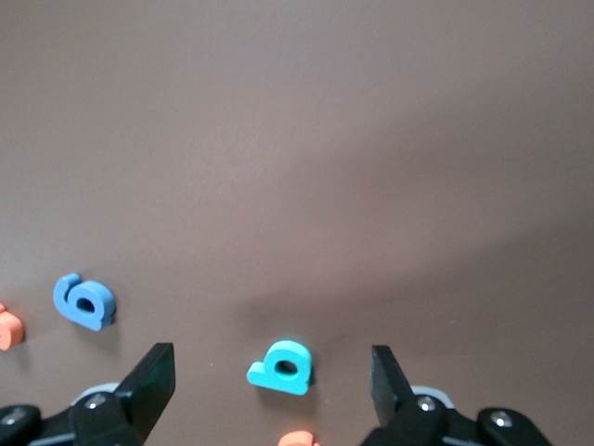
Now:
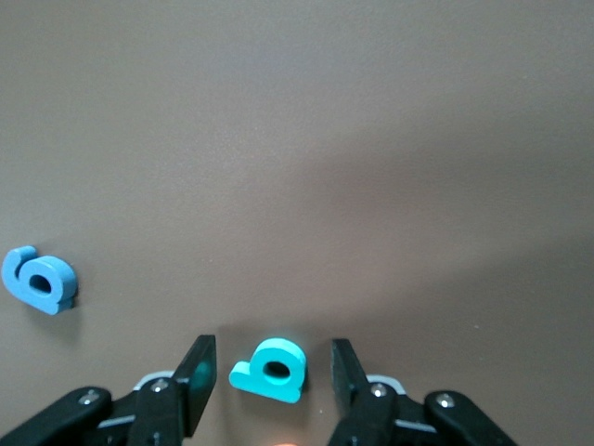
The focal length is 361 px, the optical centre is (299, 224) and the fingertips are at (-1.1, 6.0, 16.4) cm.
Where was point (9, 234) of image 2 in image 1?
[56, 264]
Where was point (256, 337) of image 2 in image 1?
[268, 340]
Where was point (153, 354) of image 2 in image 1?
[182, 359]
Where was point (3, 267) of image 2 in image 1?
[54, 293]
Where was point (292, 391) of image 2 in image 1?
[300, 385]
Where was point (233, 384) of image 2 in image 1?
[250, 381]
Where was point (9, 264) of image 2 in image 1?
[59, 290]
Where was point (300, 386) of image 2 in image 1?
[307, 381]
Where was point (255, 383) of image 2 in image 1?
[269, 380]
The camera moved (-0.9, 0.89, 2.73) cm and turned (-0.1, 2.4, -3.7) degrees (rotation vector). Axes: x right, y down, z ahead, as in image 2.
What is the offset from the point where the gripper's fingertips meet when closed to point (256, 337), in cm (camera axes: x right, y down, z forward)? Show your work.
Same point in image 1: (268, 340)
Lens distortion: small, but the point shifts too little to triangulate reliably
Depth: about 15.9 cm
Right of the camera = (x - centre x) * depth / focal length = (256 - 299) * 15.9 / 361 = -1.9 cm
Down from the camera = (y - centre y) * depth / focal length = (337 - 224) * 15.9 / 361 = 5.0 cm
From the fingertips = (right, down, depth) - fingertips = (-1.9, 5.0, 15.9) - (-1.1, 6.0, 16.4) = (-0.8, -1.0, -0.5) cm
Is that point where the fingertips would close? maybe
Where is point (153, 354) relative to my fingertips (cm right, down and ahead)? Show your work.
Same point in image 1: (182, 359)
Lens distortion: small
Without the rotation = (182, 359) rotated by (0.1, -2.4, 3.7) degrees = (157, 352)
Parallax in x = 157 - 153 = 4 px, too small to triangulate
Depth: about 17.1 cm
Right of the camera = (x - centre x) * depth / focal length = (153 - 299) * 17.1 / 361 = -6.9 cm
Down from the camera = (y - centre y) * depth / focal length = (354 - 224) * 17.1 / 361 = 6.2 cm
From the fingertips = (right, down, depth) - fingertips = (-6.9, 6.2, 17.1) - (-1.1, 6.0, 16.4) = (-5.8, 0.2, 0.7) cm
Is that point where the fingertips would close? no
